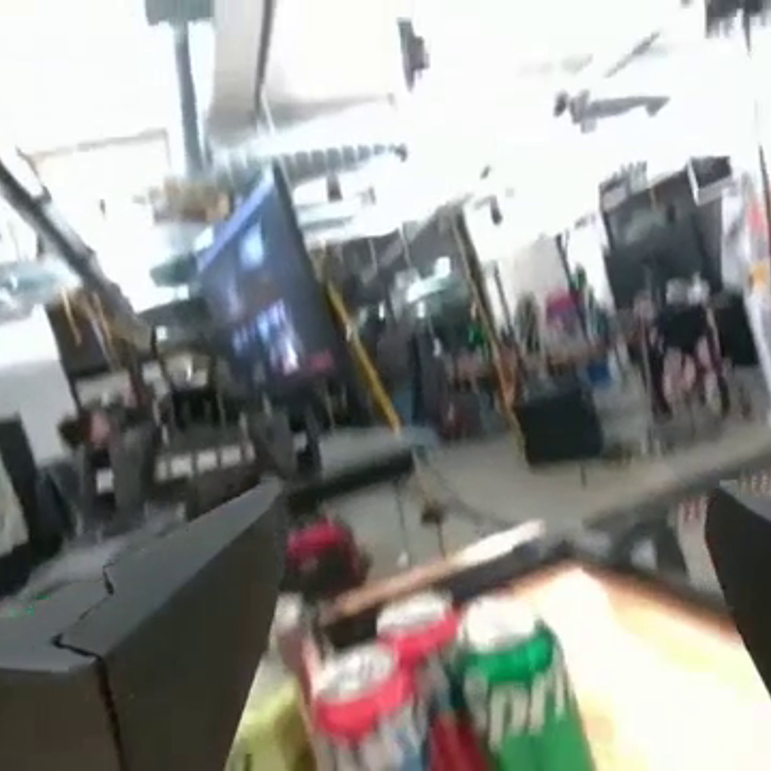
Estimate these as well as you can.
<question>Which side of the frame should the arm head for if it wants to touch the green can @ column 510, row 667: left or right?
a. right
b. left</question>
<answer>a. right</answer>
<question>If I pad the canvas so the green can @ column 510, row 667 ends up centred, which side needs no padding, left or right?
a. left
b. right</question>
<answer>a. left</answer>
